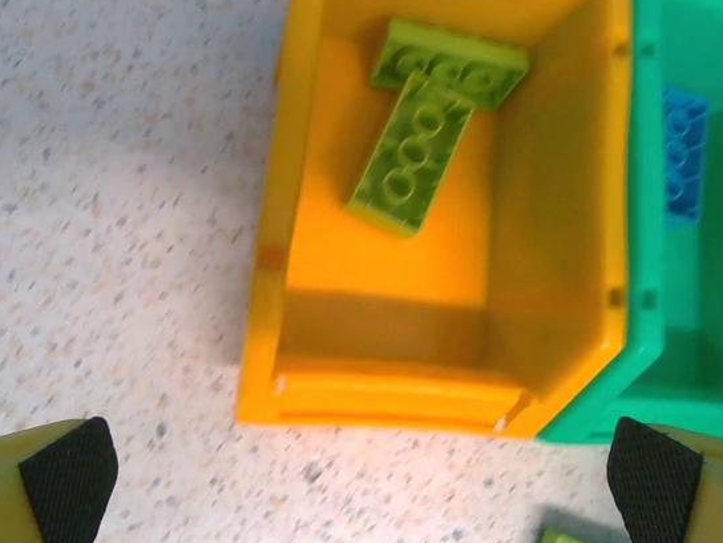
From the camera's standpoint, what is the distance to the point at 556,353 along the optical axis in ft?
0.606

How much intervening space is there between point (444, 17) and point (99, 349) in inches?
7.61

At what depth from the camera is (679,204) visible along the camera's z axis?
249mm

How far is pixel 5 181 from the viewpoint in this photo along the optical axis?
0.652ft

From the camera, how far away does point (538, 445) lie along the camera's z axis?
9.68 inches

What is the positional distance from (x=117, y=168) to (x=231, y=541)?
15.8 cm

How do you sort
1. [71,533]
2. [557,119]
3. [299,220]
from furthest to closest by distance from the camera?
[299,220] → [557,119] → [71,533]

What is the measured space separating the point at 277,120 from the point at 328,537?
171mm

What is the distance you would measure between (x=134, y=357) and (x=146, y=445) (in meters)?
0.035

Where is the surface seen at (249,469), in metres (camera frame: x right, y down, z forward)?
(-0.046, 0.081, 0.213)

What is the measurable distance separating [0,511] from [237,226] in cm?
16.2

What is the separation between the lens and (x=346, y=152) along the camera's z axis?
0.754 feet

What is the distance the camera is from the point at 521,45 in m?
0.221

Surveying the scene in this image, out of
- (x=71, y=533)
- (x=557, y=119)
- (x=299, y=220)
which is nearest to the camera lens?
(x=71, y=533)

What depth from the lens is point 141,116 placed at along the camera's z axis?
0.700 feet

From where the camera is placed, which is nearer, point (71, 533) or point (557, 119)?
point (71, 533)

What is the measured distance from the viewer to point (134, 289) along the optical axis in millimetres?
208

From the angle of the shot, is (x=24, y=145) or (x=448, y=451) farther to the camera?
(x=448, y=451)

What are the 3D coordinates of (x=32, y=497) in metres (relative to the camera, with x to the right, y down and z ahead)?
(-0.046, 0.032, 0.072)

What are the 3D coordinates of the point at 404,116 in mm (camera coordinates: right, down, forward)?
(18, -66, 218)

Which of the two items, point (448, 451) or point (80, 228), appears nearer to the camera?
point (80, 228)

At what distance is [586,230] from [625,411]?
0.260ft

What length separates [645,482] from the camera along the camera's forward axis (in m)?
0.084
